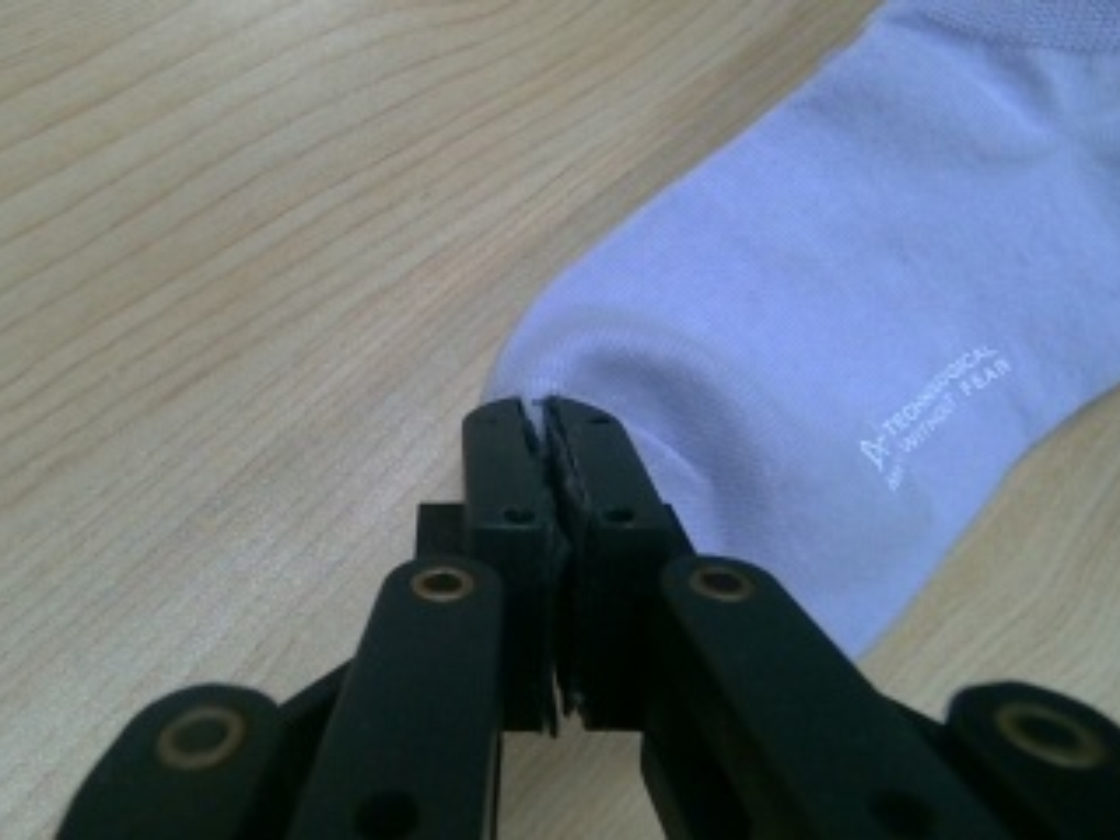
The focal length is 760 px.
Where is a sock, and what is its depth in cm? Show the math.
Pixel: (911, 271)
Edges: (765, 121), (1055, 424)
Span in pixels = √((1055 - 765)² + (424 - 121)²) = 419 px
Actual span ≈ 8.1 cm
Depth = focal length · actual span / span in pixels = 760 · 8.1 / 419 = 14.7 cm
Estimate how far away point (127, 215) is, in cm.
14.7
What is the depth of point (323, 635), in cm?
12.3
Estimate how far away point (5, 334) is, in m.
0.135
